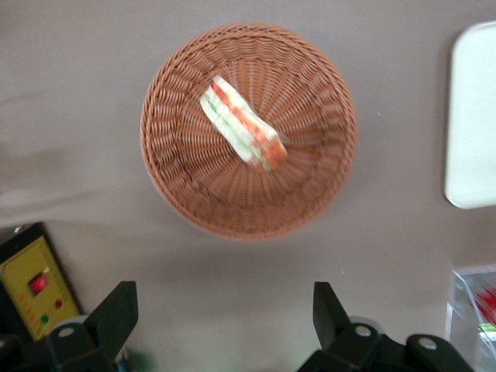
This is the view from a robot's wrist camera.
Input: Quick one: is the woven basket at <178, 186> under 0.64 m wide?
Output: Yes
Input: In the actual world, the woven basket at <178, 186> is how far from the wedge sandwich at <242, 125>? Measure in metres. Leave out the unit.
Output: 0.156
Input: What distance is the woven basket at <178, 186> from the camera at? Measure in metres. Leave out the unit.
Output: 0.451
